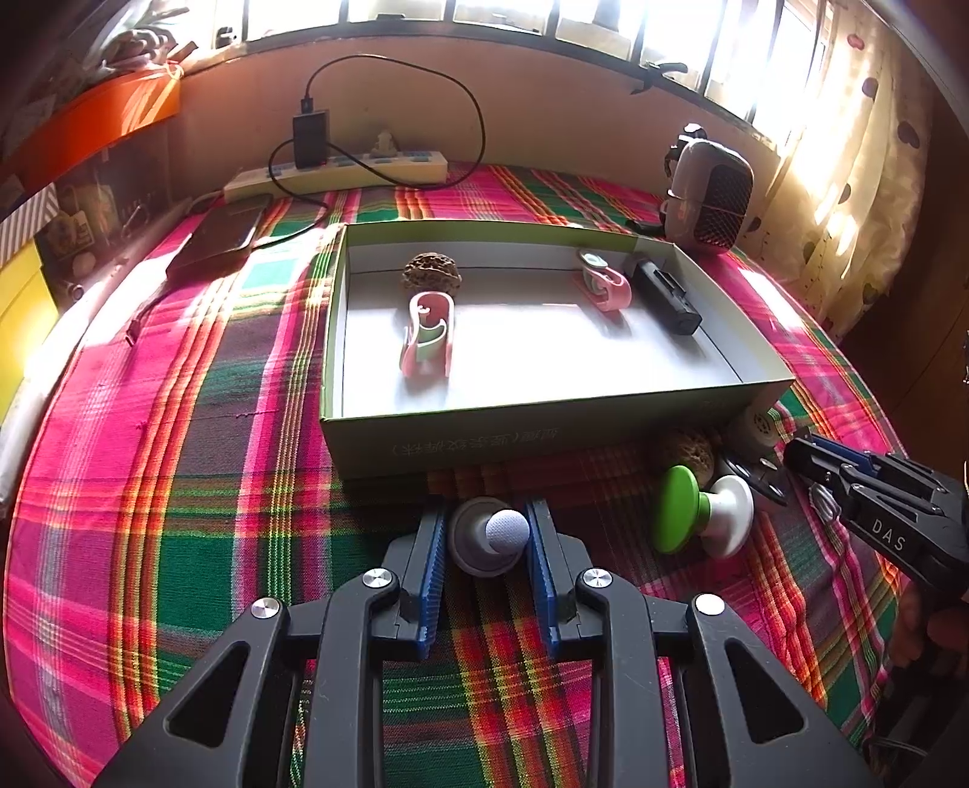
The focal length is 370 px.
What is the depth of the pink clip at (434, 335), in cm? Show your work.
True span: about 2.2 cm
Endpoints: (405, 332), (452, 337)
Span in pixels = sqrt((452 - 405)^2 + (337 - 332)^2) = 47 px
Distance = focal length * true span / span in pixels = 370 * 2.2 / 47 = 17.3 cm
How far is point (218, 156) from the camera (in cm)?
32.8
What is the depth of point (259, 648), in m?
0.05
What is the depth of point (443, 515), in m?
0.11
